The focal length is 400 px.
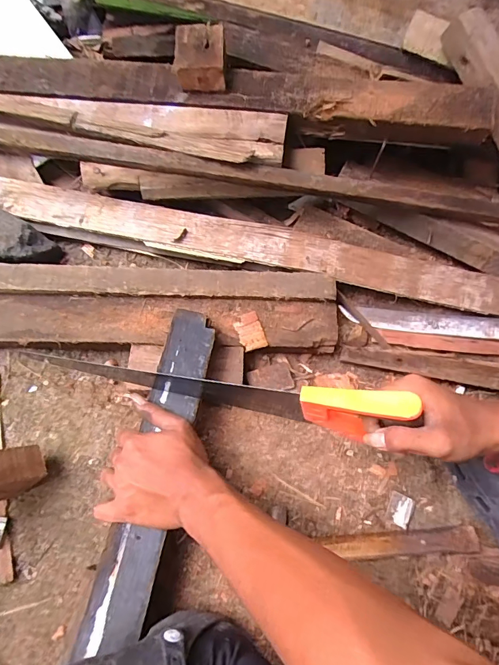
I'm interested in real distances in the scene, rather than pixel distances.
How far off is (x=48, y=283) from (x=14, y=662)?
415 millimetres

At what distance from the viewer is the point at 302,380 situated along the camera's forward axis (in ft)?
1.808

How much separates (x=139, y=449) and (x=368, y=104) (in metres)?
0.497

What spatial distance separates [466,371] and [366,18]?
0.528 meters

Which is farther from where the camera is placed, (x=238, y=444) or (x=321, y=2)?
(x=321, y=2)

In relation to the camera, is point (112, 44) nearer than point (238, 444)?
No

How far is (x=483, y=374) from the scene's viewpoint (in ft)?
1.804

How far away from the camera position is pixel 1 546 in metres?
0.451

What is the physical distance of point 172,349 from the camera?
18.67 inches

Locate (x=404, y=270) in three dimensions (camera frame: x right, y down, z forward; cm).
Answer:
(21.9, -8.7, 56.9)

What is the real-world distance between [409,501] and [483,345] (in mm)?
246

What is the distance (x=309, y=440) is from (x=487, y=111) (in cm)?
47.1

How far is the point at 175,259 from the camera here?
596mm

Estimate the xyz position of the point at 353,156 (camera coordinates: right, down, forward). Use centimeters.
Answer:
(16.2, -27.4, 63.0)

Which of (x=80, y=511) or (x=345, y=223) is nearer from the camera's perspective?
(x=80, y=511)

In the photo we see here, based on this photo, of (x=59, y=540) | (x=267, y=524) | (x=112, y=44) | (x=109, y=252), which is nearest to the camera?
(x=267, y=524)

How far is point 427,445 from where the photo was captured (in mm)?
331

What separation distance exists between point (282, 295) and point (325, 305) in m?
0.061

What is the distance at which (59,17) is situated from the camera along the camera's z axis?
73.4 cm

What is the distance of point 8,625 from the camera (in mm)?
426

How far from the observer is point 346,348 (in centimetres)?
56.5

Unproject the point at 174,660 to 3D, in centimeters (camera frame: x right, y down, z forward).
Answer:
(-5.9, 25.9, 31.9)

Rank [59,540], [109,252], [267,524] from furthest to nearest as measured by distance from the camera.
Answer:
[109,252] > [59,540] > [267,524]
